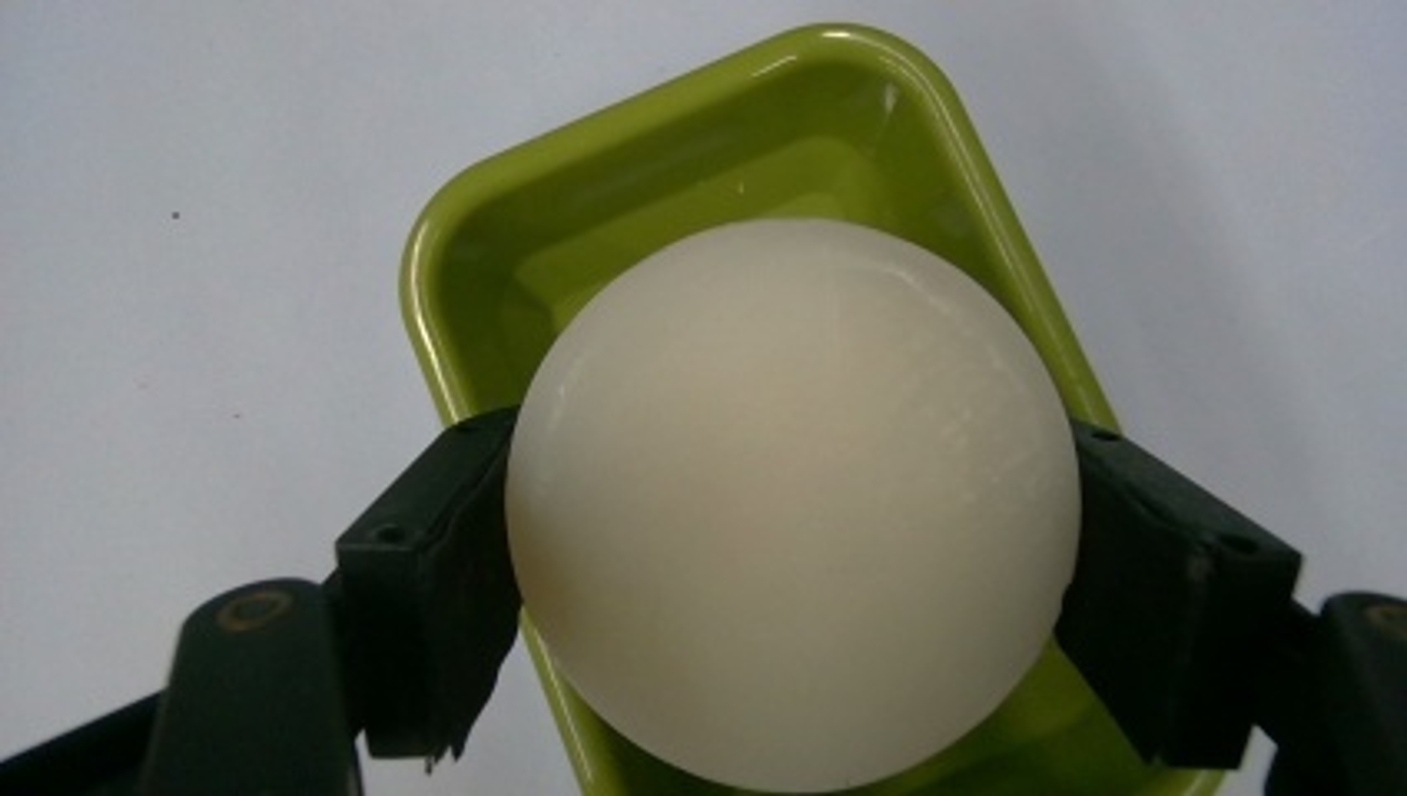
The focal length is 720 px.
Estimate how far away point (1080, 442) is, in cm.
8.4
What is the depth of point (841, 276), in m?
0.072
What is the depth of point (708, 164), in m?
0.124
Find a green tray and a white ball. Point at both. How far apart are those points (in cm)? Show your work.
Green tray: pixel (814, 127), depth ≈ 12.4 cm
White ball: pixel (794, 479), depth ≈ 7.3 cm
Difference in the image plane ≈ 5.6 cm
Depth difference = 12.4 - 7.3 = 5.1 cm
Straight-line distance = √(difference in the image plane² + depth difference²) = √(5.6² + 5.1²) = 7.6 cm
